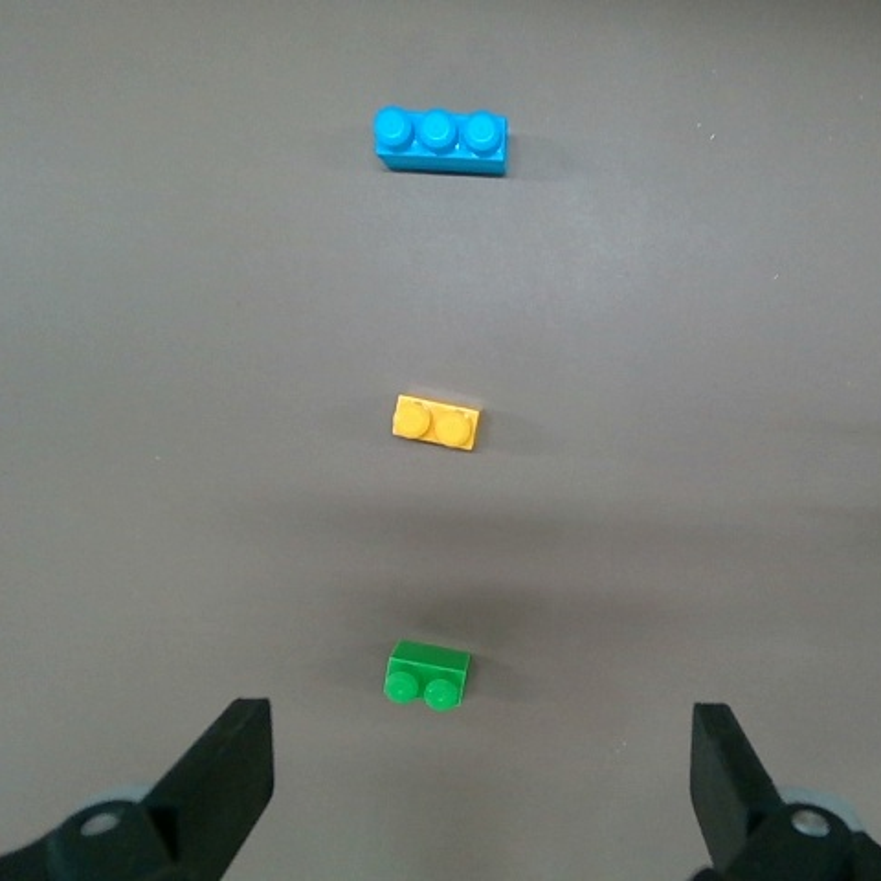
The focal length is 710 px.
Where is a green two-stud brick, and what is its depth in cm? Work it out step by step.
Pixel: (428, 676)
Endpoints: (386, 668), (465, 684)
Span in the image = √((465 - 386)² + (684 - 668)²) = 81 px
Physical span ≈ 6.4 cm
Depth = focal length · physical span / span in the image = 710 · 6.4 / 81 = 56.1 cm
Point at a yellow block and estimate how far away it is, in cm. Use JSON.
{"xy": [437, 423], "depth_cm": 53.5}
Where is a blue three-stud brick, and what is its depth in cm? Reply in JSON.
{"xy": [443, 142], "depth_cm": 51.1}
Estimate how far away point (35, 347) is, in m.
0.573
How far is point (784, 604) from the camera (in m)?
0.596
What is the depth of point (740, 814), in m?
0.117
